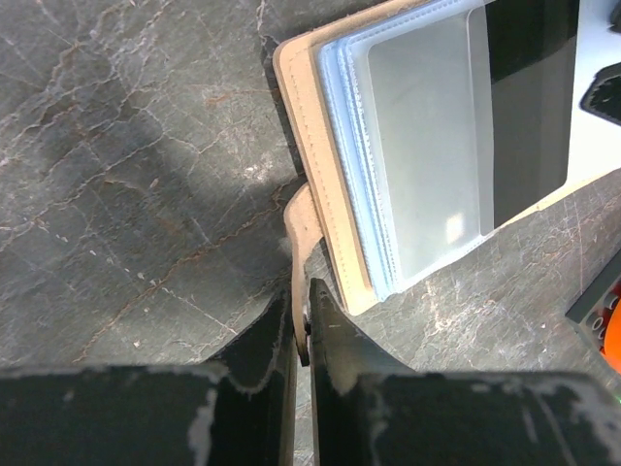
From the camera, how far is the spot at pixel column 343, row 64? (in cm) 11.3 cm
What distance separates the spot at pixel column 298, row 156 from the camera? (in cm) 13.3 cm
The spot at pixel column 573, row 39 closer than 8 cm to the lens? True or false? false
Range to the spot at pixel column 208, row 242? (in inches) 5.1 in
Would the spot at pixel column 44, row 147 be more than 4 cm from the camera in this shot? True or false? true
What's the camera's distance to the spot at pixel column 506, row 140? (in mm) 155 mm
